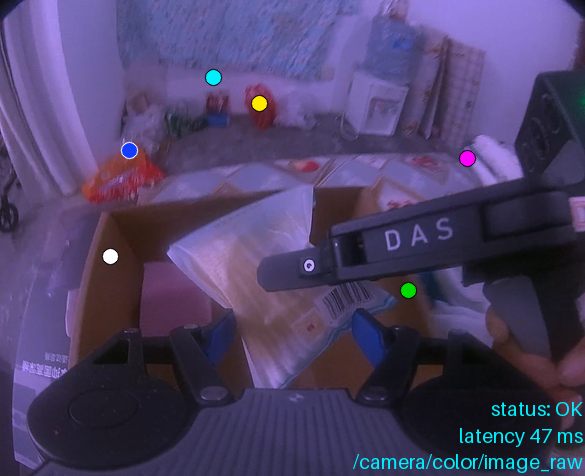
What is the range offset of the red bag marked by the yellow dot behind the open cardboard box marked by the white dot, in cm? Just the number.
114.2

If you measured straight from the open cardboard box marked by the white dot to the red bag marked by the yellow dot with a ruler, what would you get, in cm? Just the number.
141.9

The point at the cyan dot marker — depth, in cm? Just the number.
132.3

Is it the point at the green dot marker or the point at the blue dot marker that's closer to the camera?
point at the green dot marker

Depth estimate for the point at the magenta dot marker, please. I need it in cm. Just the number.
58.3

